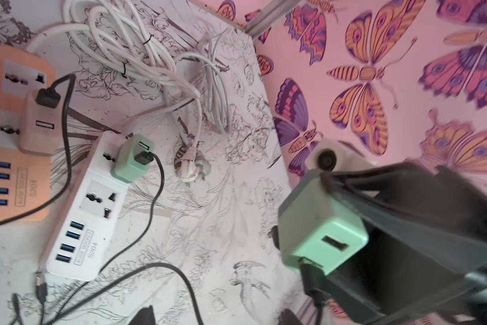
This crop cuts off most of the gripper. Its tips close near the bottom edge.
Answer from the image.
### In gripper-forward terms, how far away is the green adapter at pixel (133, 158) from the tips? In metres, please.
0.170 m

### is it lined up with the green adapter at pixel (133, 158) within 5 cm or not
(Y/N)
N

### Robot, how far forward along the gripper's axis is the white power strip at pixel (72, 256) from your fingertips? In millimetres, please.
114 mm

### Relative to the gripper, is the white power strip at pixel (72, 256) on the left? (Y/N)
Y

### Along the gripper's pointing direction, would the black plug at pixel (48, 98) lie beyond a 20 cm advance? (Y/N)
N

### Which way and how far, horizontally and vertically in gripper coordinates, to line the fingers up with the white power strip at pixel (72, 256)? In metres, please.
0.143 m to the left and 0.068 m down

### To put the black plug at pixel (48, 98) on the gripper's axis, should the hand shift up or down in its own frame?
up

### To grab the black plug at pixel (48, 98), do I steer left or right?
left

